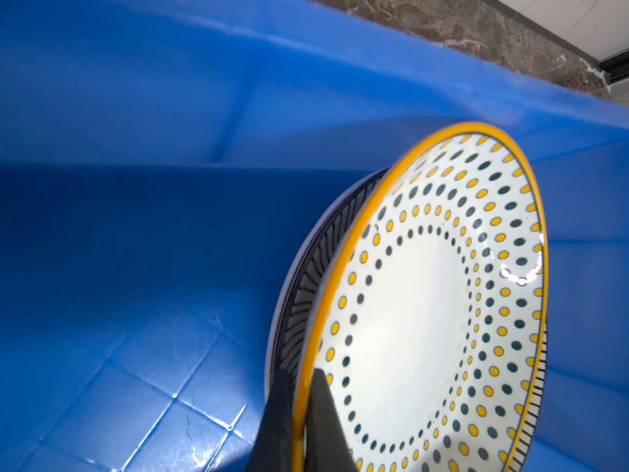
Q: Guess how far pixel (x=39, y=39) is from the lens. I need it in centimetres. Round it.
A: 5 cm
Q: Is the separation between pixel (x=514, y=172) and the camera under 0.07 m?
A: no
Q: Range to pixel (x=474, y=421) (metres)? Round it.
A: 0.19 m
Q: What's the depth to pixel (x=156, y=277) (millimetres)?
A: 123 mm
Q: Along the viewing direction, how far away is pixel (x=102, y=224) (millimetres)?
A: 113 mm
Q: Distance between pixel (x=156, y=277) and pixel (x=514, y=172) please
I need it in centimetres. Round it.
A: 20 cm
